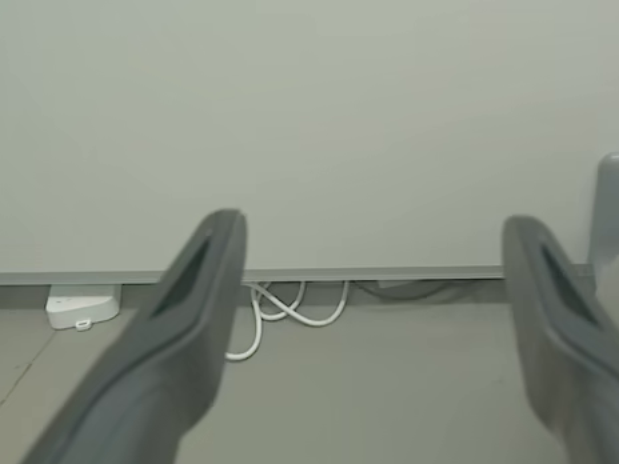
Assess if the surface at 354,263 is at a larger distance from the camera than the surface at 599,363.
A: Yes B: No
A

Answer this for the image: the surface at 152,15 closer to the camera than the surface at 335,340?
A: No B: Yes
B

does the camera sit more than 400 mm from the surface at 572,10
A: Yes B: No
A

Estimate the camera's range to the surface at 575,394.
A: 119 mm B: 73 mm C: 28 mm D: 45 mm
B

